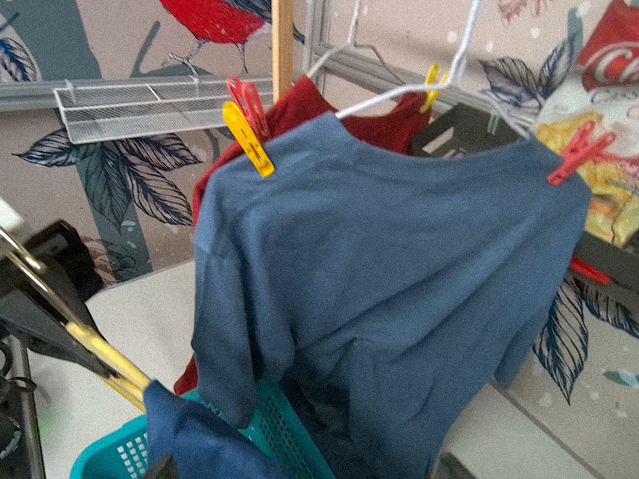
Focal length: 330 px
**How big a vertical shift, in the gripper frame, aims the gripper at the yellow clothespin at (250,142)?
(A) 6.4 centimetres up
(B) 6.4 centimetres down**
(A)

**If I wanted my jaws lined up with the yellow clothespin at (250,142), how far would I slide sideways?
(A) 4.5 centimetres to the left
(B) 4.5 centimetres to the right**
(A)

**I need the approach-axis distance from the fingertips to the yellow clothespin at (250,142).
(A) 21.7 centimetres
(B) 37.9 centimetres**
(A)

